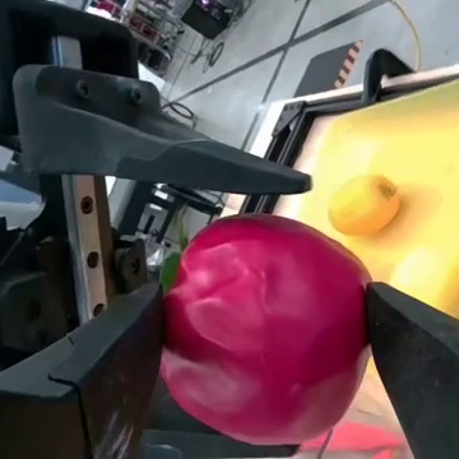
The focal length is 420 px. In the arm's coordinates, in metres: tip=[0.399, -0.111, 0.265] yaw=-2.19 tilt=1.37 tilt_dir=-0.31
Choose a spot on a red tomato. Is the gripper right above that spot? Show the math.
Red tomato: at (263, 327)
Where the gripper would land: (266, 302)
Offset right in the picture ≈ 0.005 m
Offset up in the picture ≈ -0.012 m
Picture right, in the arm's axes = (cos(yaw), sin(yaw)) = (cos(-2.19), sin(-2.19)) = (-0.580, -0.814)
Picture up, in the arm's axes = (-sin(yaw), cos(yaw)) = (0.814, -0.580)
Move = offset right × picture right + offset up × picture up = 0.005 × (-0.580, -0.814) + (-0.012) × (0.814, -0.580) = (-0.013, 0.003) m
Goal = tip + move = (0.399, -0.111) + (-0.013, 0.003) = (0.386, -0.108) m
Distance to move = √((-0.013)² + 0.003²) = 0.013 m
Lined up (within 0.02 m)? 0.013 < 0.02, so yes
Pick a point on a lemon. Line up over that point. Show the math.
Lemon: at (365, 204)
Where the gripper would land: (266, 302)
Offset right in the picture ≈ -0.074 m, after correcting for the viewing angle (in raw pixels, the point is right of the landing spot)
Offset up in the picture ≈ 0.265 m
Picture right, in the arm's axes = (cos(yaw), sin(yaw)) = (cos(-2.19), sin(-2.19)) = (-0.580, -0.814)
Picture up, in the arm's axes = (-sin(yaw), cos(yaw)) = (0.814, -0.580)
Move = offset right × picture right + offset up × picture up = -0.074 × (-0.580, -0.814) + 0.265 × (0.814, -0.580) = (0.259, -0.093) m
Goal = tip + move = (0.399, -0.111) + (0.259, -0.093) = (0.658, -0.204) m
Distance to move = √(0.259² + (-0.093)²) = 0.275 m
Lined up before the move (within 0.02 m)? 0.275 ≥ 0.02, so no
